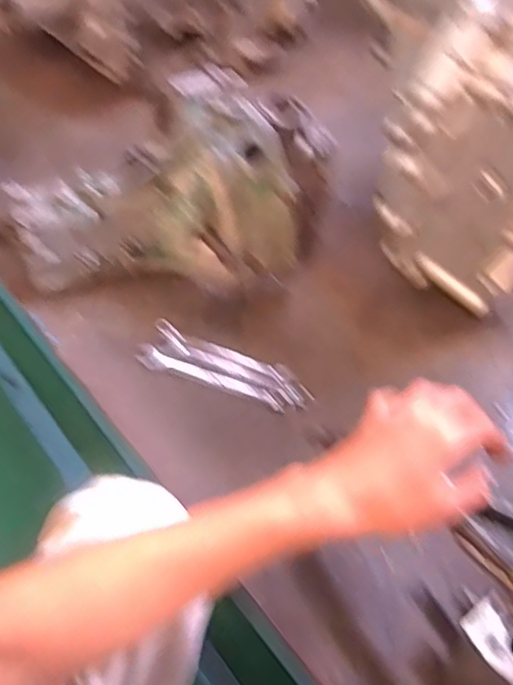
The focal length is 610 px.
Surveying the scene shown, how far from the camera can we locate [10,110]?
3.258 ft

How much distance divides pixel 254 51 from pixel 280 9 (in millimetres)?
73

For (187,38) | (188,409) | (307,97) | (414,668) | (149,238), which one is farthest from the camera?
(307,97)

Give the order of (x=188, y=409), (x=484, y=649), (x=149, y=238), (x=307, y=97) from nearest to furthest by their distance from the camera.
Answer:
(x=484, y=649)
(x=188, y=409)
(x=149, y=238)
(x=307, y=97)

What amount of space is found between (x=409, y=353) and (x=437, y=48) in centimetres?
30.5

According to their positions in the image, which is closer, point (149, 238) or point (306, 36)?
point (149, 238)

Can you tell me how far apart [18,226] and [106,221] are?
0.317ft

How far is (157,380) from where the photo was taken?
0.630 m

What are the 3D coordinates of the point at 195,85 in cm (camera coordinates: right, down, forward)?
(-7.6, -30.8, 74.1)

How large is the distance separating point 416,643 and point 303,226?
1.694 ft

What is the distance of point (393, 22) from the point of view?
63.9 cm

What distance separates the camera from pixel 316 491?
420 mm

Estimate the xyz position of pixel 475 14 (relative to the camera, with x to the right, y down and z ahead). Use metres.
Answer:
(0.179, -0.270, 0.528)

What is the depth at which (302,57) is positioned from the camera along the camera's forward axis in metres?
1.143

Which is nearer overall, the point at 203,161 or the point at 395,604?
the point at 395,604

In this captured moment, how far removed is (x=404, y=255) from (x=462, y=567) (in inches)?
13.12

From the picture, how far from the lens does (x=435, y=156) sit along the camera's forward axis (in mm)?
588

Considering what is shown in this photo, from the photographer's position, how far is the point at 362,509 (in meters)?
0.413

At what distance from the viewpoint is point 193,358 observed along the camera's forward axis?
0.647m

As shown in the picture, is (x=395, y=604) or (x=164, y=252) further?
(x=164, y=252)

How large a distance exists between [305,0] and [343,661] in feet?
3.166

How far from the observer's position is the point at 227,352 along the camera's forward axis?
660 millimetres

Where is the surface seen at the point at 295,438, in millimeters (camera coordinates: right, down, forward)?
(38, 96, 608)
